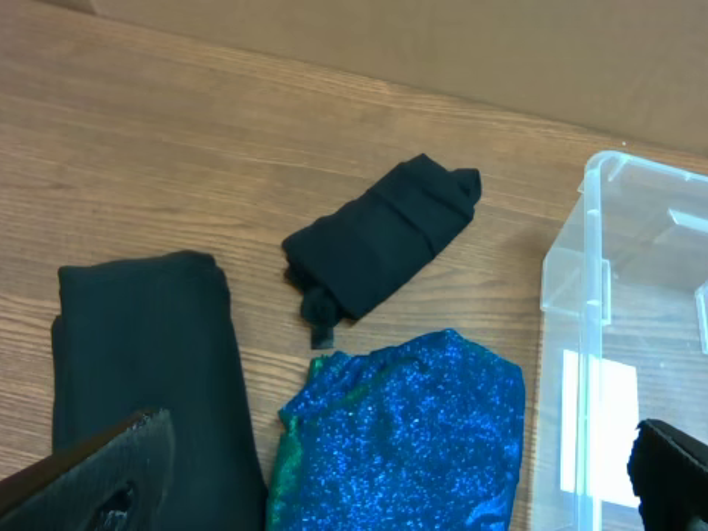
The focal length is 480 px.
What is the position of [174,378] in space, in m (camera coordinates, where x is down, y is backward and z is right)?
(0.080, -0.350, -0.125)

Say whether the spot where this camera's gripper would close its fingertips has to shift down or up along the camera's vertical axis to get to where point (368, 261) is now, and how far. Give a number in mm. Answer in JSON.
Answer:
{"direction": "up", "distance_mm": 37}

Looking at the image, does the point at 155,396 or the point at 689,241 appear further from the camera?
the point at 689,241

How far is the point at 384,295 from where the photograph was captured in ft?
1.427

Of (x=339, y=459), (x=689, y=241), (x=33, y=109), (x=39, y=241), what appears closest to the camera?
(x=339, y=459)

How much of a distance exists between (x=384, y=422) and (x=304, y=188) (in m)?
0.274

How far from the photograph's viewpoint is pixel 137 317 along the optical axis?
1.204ft

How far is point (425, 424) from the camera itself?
0.332 meters

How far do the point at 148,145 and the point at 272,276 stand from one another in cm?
20.7

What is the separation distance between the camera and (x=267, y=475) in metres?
0.371

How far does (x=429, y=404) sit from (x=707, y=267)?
1.042 ft

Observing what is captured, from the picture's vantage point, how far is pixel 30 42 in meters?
0.589

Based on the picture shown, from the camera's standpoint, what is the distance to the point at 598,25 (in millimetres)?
492

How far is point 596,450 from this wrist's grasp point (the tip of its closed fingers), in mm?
227

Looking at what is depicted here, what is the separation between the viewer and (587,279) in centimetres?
32.2

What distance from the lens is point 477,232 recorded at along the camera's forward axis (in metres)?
0.502

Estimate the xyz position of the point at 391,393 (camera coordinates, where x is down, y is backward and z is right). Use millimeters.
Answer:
(90, -338, 27)

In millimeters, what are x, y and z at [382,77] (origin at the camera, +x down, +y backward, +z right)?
(-240, -609, 38)

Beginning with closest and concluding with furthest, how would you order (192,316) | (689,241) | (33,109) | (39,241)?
1. (192,316)
2. (689,241)
3. (39,241)
4. (33,109)

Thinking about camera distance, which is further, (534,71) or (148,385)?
(534,71)

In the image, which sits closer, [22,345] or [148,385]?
[148,385]

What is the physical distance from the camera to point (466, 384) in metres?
0.351

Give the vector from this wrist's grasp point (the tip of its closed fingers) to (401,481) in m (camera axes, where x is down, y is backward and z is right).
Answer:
(0.107, -0.215, 0.023)

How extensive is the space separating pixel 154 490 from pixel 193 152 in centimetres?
47.9

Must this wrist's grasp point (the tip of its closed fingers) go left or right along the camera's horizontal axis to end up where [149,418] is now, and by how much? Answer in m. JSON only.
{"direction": "left", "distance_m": 0.046}

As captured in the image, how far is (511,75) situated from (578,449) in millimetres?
454

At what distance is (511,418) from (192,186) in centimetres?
37.5
